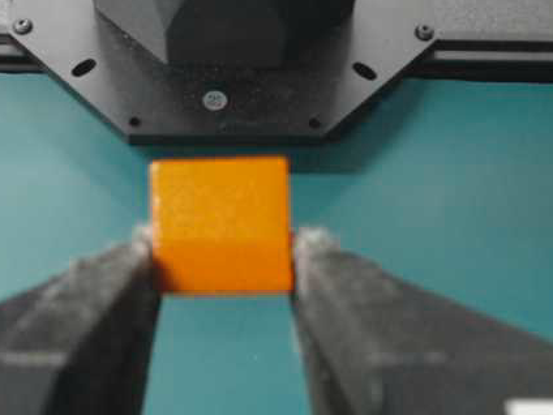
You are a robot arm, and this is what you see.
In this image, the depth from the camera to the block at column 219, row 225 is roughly 15.3 centimeters.
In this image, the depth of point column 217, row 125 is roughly 34.2 centimeters.
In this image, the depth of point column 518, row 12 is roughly 42.3 centimeters.
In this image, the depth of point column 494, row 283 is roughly 33.8 centimeters.
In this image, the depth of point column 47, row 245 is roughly 33.0 centimeters.
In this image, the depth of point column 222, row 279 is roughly 15.3 centimeters.
